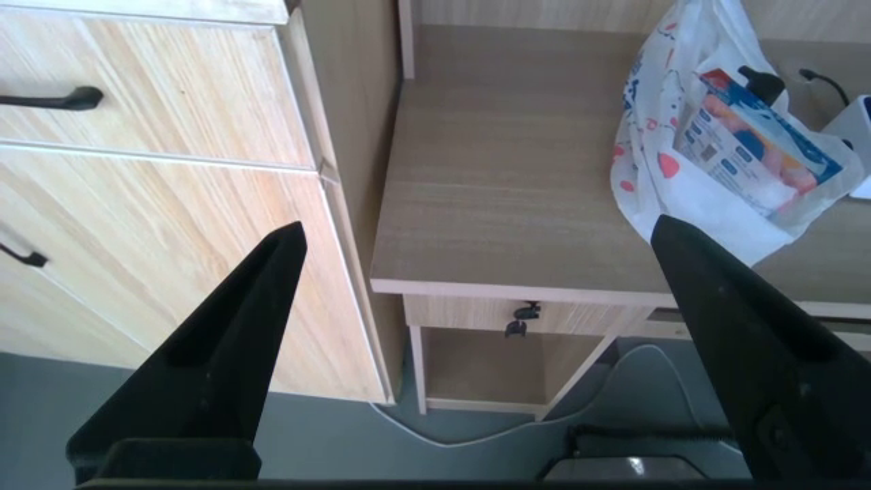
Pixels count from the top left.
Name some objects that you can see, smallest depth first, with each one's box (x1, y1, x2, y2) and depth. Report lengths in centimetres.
light wood cabinet: [0, 0, 406, 403], 39.6 cm
white plastic bag: [611, 0, 864, 265], 46.8 cm
light wood cabinet: [372, 0, 871, 416], 47.4 cm

